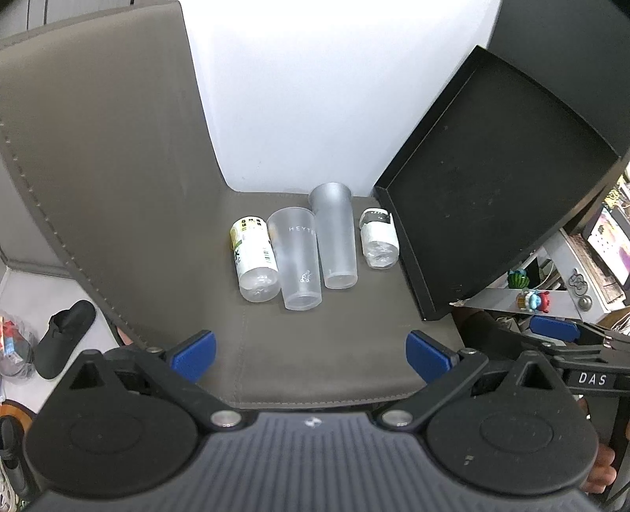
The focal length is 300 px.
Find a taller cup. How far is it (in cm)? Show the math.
Location: (335, 240)
Endpoints: (317, 237), (354, 234)
Size in pixels = sqrt((354 - 317)^2 + (237 - 234)^2) = 37 px
Real size: about 6.6 cm
Distance = focal length * real size / size in pixels = 300 * 6.6 / 37 = 53.5 cm
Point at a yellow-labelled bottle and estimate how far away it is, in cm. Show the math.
Location: (254, 256)
Endpoints: (234, 263), (274, 255)
Size in pixels = sqrt((274 - 234)^2 + (263 - 255)^2) = 41 px
Real size: about 6.1 cm
Distance = focal length * real size / size in pixels = 300 * 6.1 / 41 = 44.6 cm
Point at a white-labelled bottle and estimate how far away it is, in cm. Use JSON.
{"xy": [378, 238], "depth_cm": 52.2}
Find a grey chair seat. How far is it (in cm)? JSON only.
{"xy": [315, 355], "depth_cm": 41.4}
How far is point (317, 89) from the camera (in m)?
0.48
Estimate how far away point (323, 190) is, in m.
0.54
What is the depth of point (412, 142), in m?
0.59
